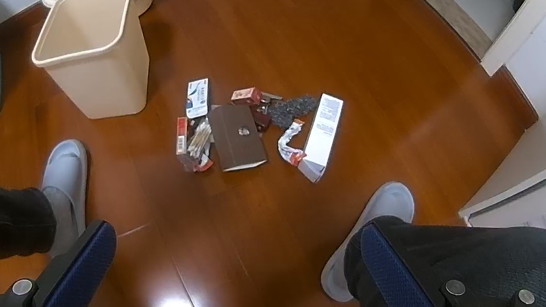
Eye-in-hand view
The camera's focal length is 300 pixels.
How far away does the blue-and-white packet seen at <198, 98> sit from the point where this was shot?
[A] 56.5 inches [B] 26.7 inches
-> [B]
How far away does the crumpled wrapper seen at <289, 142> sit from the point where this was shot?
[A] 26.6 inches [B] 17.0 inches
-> [A]
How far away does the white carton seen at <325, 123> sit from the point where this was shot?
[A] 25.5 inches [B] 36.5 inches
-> [A]
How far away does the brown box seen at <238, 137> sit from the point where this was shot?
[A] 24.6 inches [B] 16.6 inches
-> [A]
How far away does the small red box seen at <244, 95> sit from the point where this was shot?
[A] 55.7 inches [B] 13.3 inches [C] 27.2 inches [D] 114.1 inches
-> [C]
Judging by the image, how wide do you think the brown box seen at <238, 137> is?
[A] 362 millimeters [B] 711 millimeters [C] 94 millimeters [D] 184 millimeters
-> [C]
